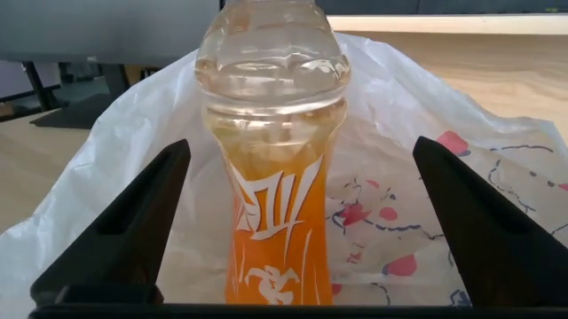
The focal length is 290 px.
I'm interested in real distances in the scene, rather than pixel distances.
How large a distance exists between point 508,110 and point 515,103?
0.041 ft

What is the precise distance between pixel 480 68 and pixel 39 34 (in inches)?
29.86

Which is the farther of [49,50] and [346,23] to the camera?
[49,50]

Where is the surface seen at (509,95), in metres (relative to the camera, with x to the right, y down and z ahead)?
(0.337, -0.095, 0.427)

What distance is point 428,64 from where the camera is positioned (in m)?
0.450

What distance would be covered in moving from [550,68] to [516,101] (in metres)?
0.054

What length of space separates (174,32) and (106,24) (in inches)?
5.14

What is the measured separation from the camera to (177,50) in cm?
49.8

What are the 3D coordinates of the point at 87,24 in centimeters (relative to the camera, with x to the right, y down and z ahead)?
(-35.0, -24.2, 51.6)

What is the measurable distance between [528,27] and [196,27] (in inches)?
17.35

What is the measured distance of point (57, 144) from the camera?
1.530ft

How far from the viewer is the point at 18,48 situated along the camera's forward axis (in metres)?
0.552

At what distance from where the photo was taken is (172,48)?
19.71 inches

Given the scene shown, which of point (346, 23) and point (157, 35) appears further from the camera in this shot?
point (157, 35)

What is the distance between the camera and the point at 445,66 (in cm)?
44.0

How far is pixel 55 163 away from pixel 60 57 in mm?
257

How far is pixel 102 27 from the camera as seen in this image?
0.514m

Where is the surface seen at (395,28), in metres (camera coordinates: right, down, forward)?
(0.134, -0.156, 0.345)

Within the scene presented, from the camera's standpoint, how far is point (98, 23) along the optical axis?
0.513m

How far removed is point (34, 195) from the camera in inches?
13.69
